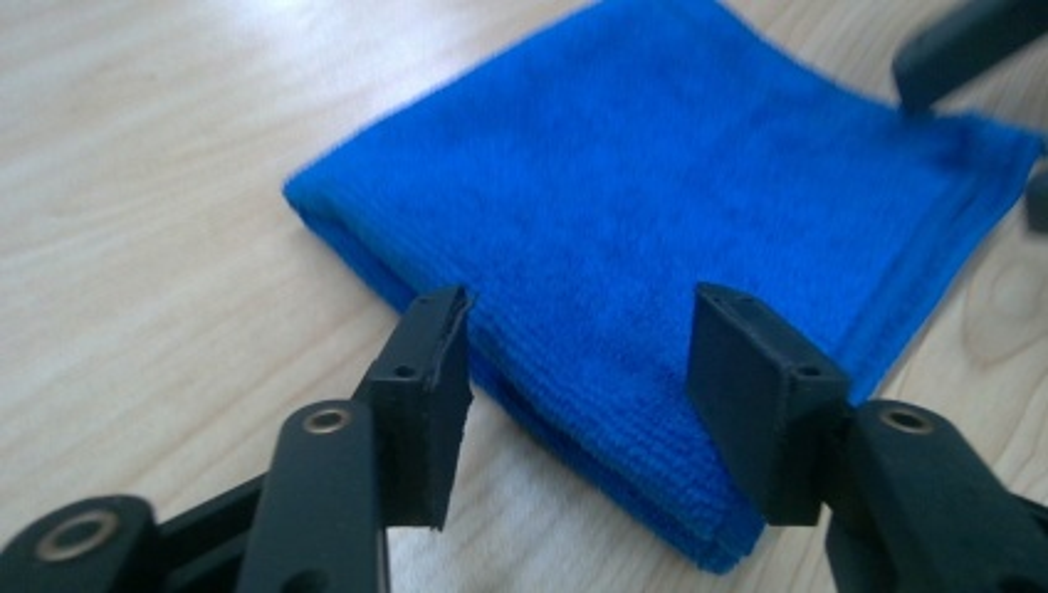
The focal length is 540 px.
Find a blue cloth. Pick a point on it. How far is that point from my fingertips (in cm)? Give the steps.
Where the fingertips would meet: at (570, 331), depth ≈ 11.4 cm
Blue cloth: at (638, 161), depth ≈ 16.1 cm
Ahead = object depth − fingertip depth = 16.1 − 11.4 = 4.7 cm
Right of the fingertips ≈ 2.5 cm
Down from the fingertips ≈ -4.8 cm
Total distance = √(ahead² + right² + down²) = √(4.7² + 2.5² + (-4.8)²) = 7.2 cm
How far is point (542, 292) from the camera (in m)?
0.132
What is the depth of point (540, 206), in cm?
14.8
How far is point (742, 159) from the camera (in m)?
0.163
